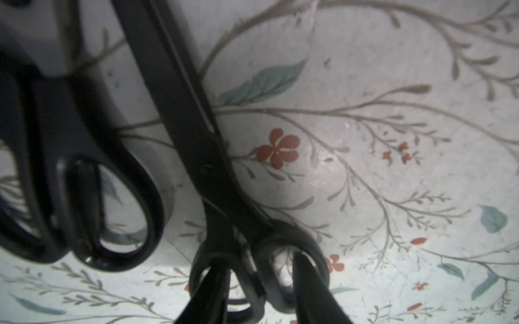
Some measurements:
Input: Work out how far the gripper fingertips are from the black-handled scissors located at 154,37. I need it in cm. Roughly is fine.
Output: 10
